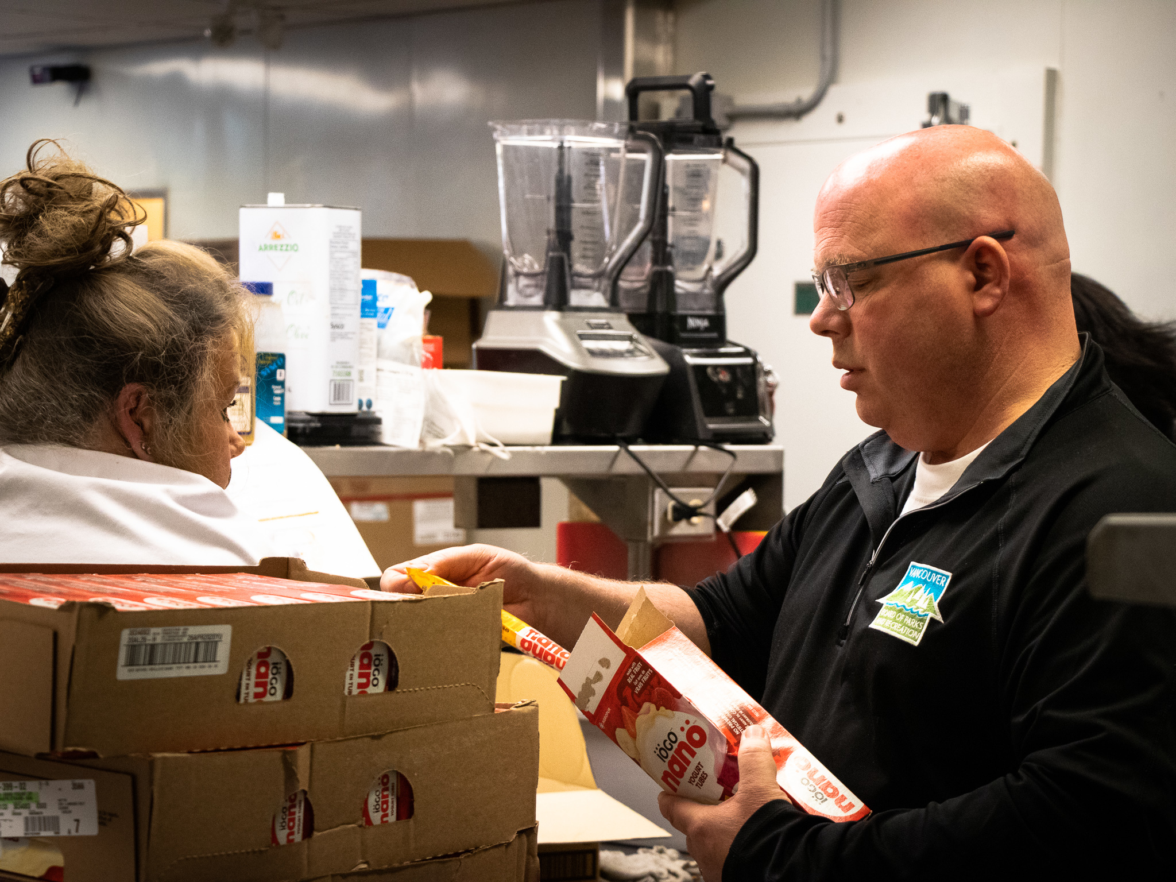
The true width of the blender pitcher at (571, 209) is 0.2 m.
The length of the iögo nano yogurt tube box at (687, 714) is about 0.2 m.
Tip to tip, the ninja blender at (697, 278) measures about 0.4 m.
